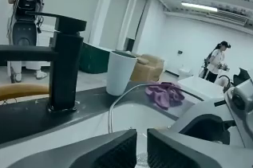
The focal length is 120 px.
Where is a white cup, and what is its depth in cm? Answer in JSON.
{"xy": [120, 72], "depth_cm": 31.6}
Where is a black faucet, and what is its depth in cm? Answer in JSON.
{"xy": [65, 67], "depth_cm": 18.6}
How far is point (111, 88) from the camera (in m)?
0.335
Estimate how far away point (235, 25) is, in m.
3.455
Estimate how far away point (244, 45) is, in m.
3.522
